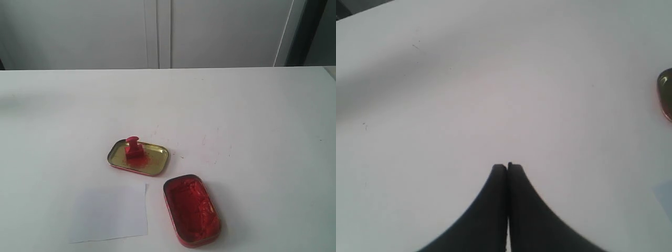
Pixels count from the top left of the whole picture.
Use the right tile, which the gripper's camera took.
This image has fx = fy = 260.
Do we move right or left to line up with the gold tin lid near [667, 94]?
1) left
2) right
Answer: 2) right
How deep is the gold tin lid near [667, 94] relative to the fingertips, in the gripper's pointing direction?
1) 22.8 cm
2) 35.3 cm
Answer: 1) 22.8 cm
